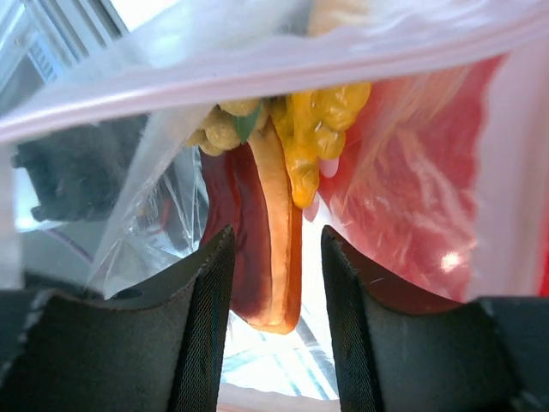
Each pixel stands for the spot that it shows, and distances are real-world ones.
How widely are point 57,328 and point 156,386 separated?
1.28 inches

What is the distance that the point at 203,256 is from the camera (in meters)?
0.100

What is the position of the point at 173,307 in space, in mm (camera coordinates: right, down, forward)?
(-21, 23, 68)

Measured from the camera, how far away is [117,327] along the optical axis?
0.050 m

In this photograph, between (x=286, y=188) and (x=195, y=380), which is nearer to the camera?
(x=195, y=380)

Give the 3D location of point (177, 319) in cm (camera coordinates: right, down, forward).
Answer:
(-2.2, 2.6, 7.0)

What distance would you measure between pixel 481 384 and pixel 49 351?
48 mm

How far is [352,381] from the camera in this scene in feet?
0.291

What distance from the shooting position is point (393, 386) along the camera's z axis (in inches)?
2.40

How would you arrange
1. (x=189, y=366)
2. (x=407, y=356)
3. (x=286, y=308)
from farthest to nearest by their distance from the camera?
1. (x=286, y=308)
2. (x=189, y=366)
3. (x=407, y=356)

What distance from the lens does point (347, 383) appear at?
0.094 m

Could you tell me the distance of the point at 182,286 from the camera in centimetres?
7.5

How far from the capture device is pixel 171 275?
8.4cm

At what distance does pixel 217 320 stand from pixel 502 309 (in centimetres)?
8.7

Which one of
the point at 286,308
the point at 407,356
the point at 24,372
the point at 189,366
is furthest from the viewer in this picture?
the point at 286,308

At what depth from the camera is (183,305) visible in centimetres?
7.3

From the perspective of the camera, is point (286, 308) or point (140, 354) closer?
point (140, 354)

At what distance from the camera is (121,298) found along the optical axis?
0.226 feet

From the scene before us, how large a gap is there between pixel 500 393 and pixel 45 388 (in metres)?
0.049

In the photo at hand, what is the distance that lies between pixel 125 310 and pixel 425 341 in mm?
45

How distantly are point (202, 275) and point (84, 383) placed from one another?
44 mm

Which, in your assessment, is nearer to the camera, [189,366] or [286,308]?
[189,366]

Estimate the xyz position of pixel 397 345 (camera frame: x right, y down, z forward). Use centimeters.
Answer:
(2.1, 2.6, 5.7)
